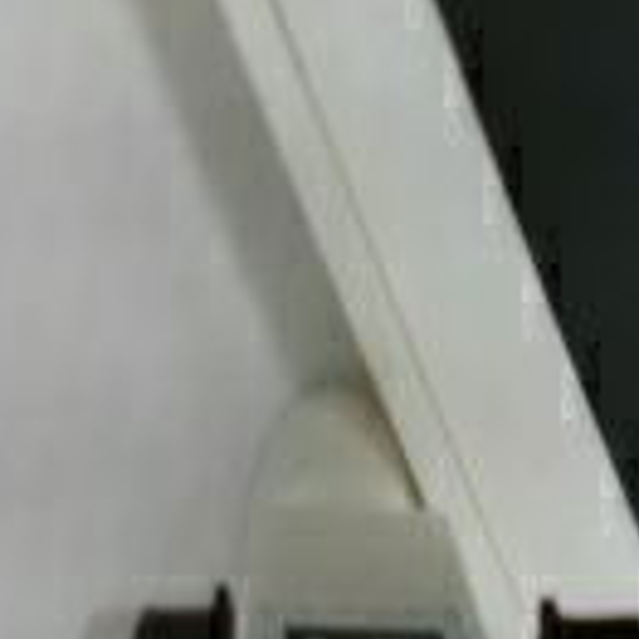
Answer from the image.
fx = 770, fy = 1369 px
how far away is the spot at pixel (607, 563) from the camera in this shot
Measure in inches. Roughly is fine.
5
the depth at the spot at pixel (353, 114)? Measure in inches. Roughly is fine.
5
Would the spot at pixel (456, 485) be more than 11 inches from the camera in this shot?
no
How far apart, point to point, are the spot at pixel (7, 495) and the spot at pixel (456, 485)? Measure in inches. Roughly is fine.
3
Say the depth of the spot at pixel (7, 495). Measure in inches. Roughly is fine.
6
